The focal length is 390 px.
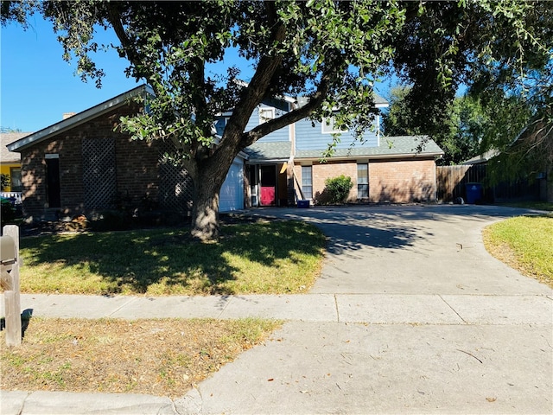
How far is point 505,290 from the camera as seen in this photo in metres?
6.26

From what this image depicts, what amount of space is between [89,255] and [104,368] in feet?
17.3

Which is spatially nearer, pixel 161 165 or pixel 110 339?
pixel 110 339

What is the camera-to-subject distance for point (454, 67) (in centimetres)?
978

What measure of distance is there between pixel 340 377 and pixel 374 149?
2031 cm

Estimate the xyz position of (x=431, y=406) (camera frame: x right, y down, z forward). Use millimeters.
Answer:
(1283, 1648, 3197)

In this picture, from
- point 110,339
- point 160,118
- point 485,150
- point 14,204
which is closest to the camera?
point 110,339

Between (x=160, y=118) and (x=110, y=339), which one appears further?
(x=160, y=118)

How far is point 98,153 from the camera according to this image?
48.4 ft

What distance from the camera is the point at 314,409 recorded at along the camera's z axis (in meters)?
3.20

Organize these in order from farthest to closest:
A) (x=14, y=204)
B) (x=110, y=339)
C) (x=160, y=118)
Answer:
(x=14, y=204), (x=160, y=118), (x=110, y=339)

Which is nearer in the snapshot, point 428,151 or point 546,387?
point 546,387

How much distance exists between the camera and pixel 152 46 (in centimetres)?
551

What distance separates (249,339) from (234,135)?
5.12 meters

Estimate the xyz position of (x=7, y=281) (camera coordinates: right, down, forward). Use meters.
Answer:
(-2.94, 0.81, 4.22)

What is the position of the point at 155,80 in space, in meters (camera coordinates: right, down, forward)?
(-1.65, -1.72, 5.26)

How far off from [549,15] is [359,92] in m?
5.31

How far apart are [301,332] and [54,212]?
1397 cm

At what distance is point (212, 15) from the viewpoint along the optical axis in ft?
18.5

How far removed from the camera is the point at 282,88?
11117mm

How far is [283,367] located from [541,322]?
3.47 m

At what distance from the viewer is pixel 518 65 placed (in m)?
6.97

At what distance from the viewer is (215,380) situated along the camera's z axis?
364 centimetres
